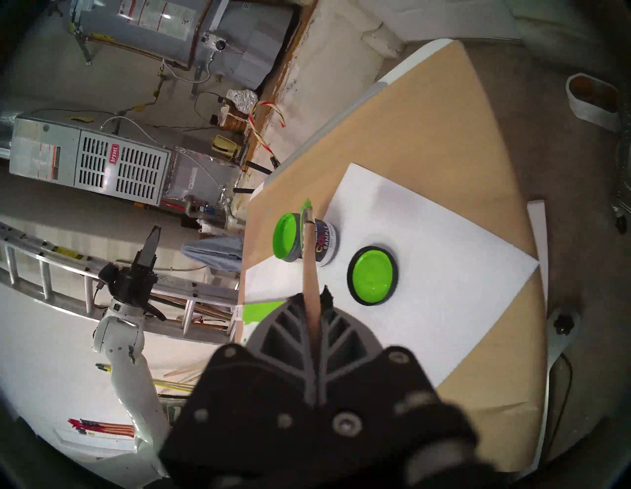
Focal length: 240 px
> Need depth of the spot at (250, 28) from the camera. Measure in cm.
The spot at (250, 28) appears at a camera distance of 119 cm.
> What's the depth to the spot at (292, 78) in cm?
The camera sees the spot at (292, 78) at a depth of 135 cm.
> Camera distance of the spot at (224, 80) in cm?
The distance between the camera and the spot at (224, 80) comes out to 160 cm.
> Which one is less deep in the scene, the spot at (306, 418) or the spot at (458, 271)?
Of the spot at (306, 418) and the spot at (458, 271), the camera is closer to the spot at (306, 418).
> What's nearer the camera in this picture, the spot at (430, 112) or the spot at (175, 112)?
Looking at the spot at (430, 112) and the spot at (175, 112), the camera sits closer to the spot at (430, 112).
